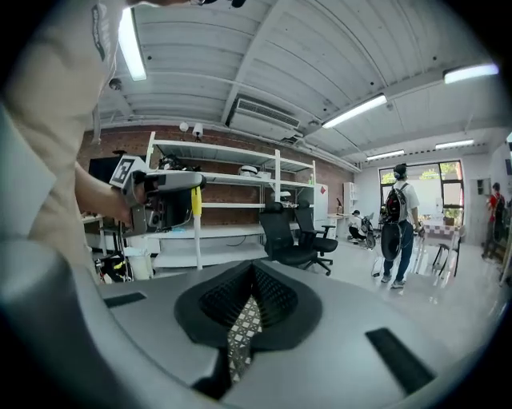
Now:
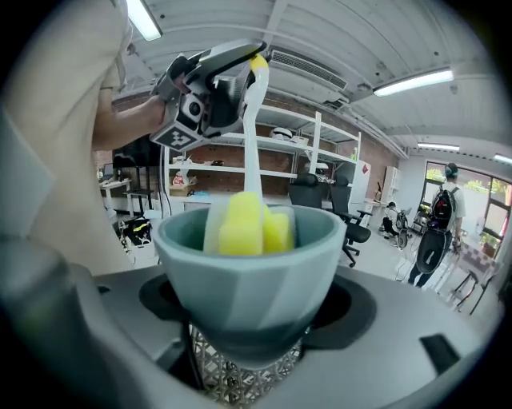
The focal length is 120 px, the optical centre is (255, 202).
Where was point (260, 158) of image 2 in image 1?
[231, 193]
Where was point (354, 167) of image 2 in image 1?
[312, 190]
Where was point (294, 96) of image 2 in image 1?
[257, 136]
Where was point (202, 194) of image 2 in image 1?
[179, 230]
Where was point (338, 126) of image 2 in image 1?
[294, 159]
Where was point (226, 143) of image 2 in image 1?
hidden
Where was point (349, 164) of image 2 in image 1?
[308, 188]
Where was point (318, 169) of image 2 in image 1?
[282, 197]
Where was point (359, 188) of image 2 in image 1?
[320, 206]
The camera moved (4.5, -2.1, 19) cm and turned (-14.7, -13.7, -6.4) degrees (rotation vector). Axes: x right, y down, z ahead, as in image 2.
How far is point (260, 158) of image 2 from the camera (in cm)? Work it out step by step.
Match in image 1: (231, 193)
Lens distortion: small
Without the rotation = (231, 193) rotated by (14.7, 13.7, 6.4) degrees = (263, 160)
Disparity in x = 263 - 260 = 3 px, too small to triangulate
Depth by eye ≈ 210.1 cm
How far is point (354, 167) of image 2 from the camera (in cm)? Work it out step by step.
Match in image 1: (312, 190)
Lens distortion: too large to triangulate
Depth by eye ≈ 182.1 cm
